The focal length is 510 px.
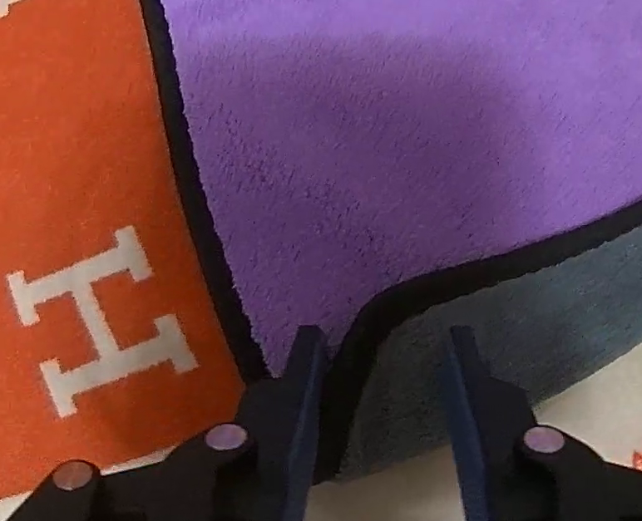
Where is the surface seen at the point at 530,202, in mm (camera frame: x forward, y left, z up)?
(151, -66, 18)

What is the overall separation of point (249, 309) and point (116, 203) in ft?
0.172

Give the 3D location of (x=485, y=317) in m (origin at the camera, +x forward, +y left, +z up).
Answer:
(0.122, -0.040, -0.014)

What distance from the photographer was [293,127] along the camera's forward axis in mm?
151

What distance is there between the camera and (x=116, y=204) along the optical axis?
145 millimetres

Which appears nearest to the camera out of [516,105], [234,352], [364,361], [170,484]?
[170,484]

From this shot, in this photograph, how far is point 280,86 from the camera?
0.154 m

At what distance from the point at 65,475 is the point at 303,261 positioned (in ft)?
0.290

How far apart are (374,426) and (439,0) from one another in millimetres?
148

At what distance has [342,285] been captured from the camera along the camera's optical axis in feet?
0.463

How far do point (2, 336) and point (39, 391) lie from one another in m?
0.021

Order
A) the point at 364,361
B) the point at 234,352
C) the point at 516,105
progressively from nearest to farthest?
1. the point at 364,361
2. the point at 234,352
3. the point at 516,105

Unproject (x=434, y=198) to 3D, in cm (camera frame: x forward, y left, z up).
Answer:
(14.9, -3.4, 1.8)

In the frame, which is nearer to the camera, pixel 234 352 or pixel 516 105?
pixel 234 352

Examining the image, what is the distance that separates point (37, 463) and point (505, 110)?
186 mm

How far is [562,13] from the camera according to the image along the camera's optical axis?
17.3cm

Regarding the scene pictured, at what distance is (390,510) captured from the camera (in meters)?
0.130

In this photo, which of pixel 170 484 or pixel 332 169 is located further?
pixel 332 169

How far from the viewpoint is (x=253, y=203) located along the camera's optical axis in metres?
0.144

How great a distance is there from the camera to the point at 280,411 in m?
0.088

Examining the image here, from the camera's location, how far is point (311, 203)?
146mm

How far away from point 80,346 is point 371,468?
86 mm

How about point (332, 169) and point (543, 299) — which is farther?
point (332, 169)
